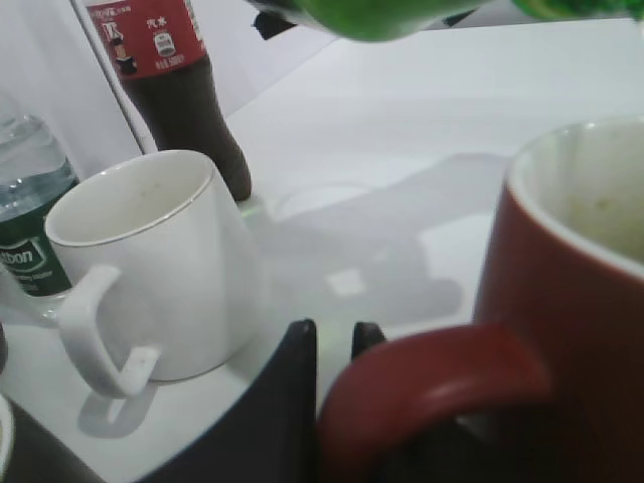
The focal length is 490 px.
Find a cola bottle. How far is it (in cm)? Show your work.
Position in the image: (153, 42)
Endpoints: (138, 109), (213, 83)
Span in pixels = √((213 − 138)² + (109 − 83)²) = 79 px
Real span ≈ 5.3 cm
Depth = focal length × real span ÷ span in pixels = 490 × 5.3 ÷ 79 = 32.9 cm
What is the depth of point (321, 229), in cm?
32.8
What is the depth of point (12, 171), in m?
0.26
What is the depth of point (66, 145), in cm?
41.0
